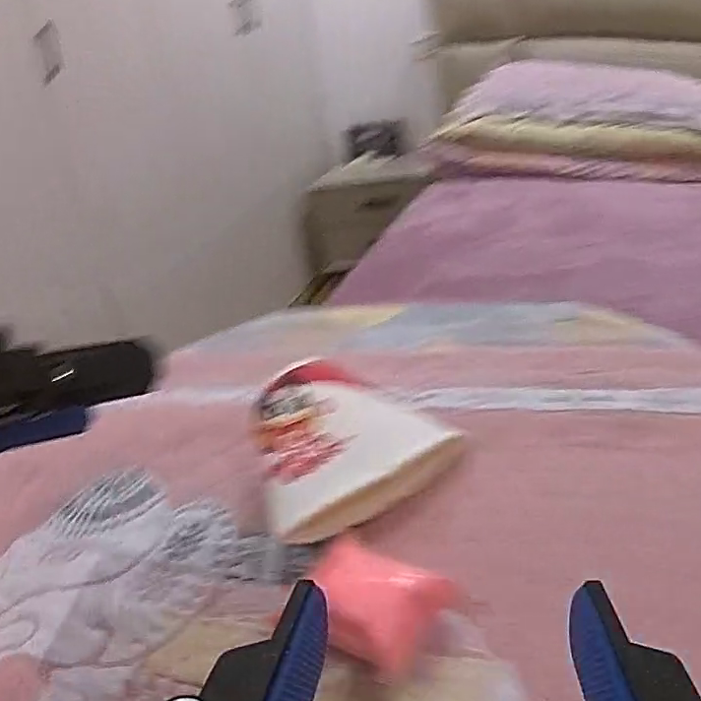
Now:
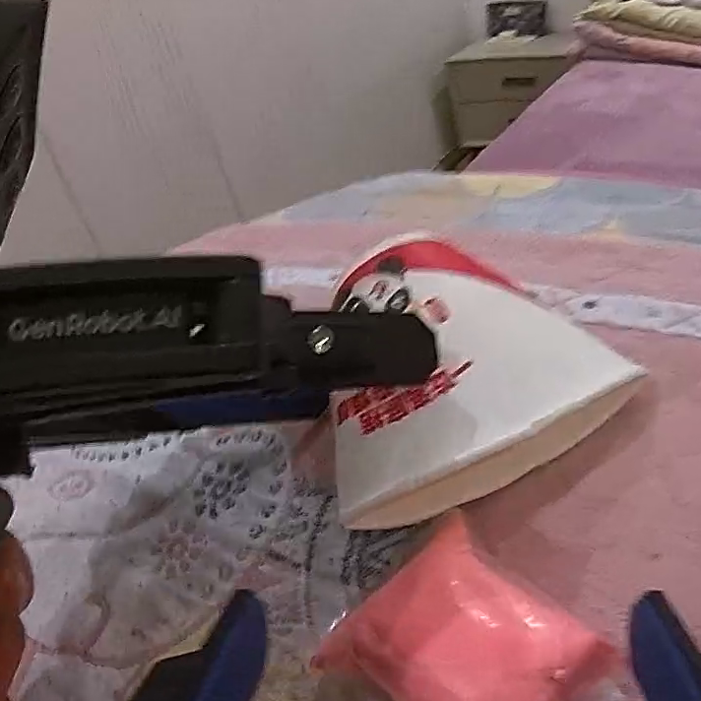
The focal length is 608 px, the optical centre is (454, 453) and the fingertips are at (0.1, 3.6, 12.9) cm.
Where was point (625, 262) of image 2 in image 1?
[451, 365]
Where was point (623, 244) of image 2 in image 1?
[449, 352]
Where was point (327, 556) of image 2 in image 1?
[270, 571]
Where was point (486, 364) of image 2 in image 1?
[357, 436]
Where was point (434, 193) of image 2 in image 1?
[309, 327]
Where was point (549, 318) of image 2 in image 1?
[399, 407]
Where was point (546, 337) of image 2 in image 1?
[398, 418]
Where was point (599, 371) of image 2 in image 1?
[431, 436]
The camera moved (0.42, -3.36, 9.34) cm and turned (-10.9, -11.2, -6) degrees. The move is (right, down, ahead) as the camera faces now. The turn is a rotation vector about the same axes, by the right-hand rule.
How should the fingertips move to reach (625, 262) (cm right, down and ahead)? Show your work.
Match in image 1: (451, 365)
Lens distortion: too large to triangulate
Depth by eye ~ 22.0 cm
Right of the camera ~ 6.6 cm
Down from the camera ~ -7.4 cm
Offset = (right, down, depth) - fingertips = (6.6, -7.4, 22.0) - (0.1, 3.6, 12.9) = (6.5, -11.0, 9.1) cm
Is that point where the fingertips would close? no
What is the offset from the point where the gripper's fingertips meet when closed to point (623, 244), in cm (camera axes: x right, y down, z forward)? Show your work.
Match in image 1: (449, 352)
Lens distortion: too large to triangulate
Depth by eye ~ 23.0 cm
Right of the camera ~ 6.9 cm
Down from the camera ~ -8.5 cm
Offset = (right, down, depth) - fingertips = (6.9, -8.5, 23.0) - (0.1, 3.6, 12.9) = (6.8, -12.1, 10.1) cm
Is that point where the fingertips would close? no
